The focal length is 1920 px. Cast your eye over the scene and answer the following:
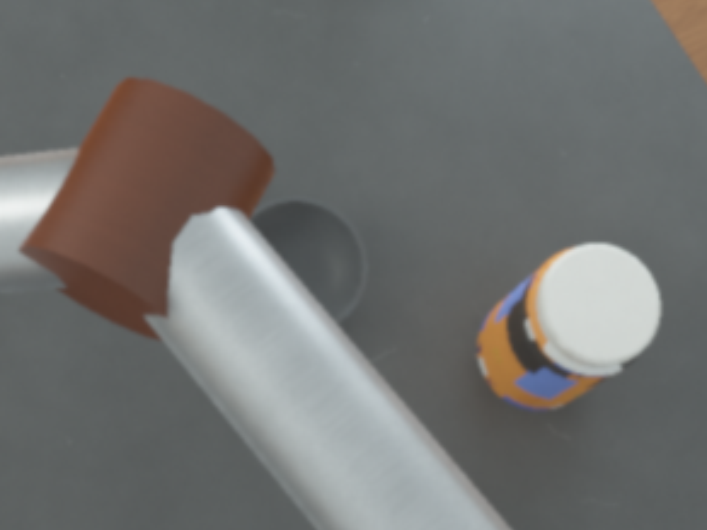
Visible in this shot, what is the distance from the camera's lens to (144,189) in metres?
0.776

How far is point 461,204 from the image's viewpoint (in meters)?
1.221

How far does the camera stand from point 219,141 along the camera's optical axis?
2.586 feet

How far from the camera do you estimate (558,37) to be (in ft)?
4.131

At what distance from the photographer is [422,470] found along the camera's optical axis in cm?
75.1

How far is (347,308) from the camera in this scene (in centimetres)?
116.3

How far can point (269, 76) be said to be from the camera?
122.0cm

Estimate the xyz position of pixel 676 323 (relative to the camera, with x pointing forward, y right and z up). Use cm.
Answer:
(122.7, 20.6, -3.7)

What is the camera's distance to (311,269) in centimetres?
119.1

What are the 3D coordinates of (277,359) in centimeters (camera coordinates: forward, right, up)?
(76.2, -3.0, -3.7)

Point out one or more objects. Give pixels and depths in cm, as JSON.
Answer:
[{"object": "jar", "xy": [570, 327], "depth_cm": 105.6}]
